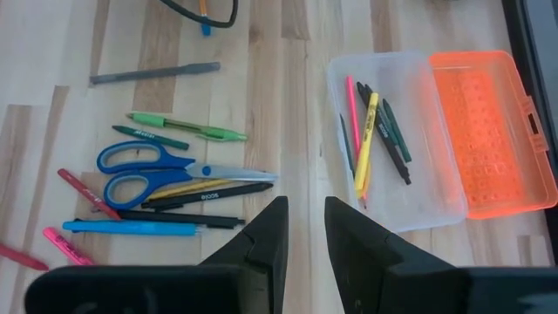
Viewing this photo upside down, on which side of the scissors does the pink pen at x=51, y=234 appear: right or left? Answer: right
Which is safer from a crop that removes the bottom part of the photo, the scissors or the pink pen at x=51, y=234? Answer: the scissors
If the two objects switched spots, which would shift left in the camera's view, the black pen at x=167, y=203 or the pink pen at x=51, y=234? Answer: the black pen
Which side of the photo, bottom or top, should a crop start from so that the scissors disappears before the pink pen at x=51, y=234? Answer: top
